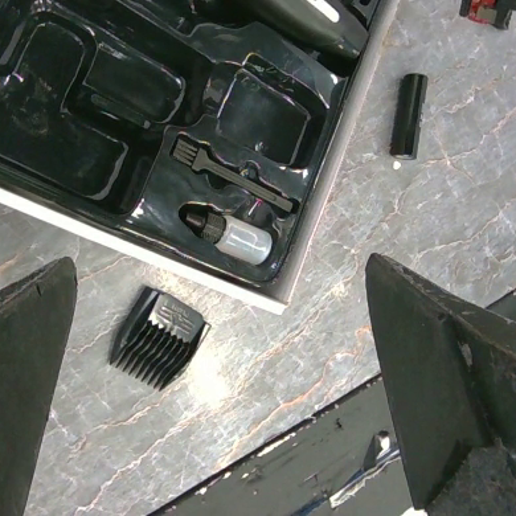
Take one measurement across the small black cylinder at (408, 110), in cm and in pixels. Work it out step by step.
Actual size ≈ 6.7 cm
Opposite edges: (402, 157), (414, 74)
Size in the image = √((414 − 402)² + (157 − 74)²) = 84 px
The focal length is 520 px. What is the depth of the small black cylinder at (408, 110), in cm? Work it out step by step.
Distance from the camera = focal length × actual size / size in the image = 520 × 6.7 / 84 = 41.5 cm
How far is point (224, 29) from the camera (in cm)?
28.8
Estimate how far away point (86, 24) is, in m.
0.290
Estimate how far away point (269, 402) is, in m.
0.363
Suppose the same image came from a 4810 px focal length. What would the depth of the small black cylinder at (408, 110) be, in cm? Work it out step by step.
Distance from the camera = focal length × actual size / size in the image = 4810 × 6.7 / 84 = 383.7 cm
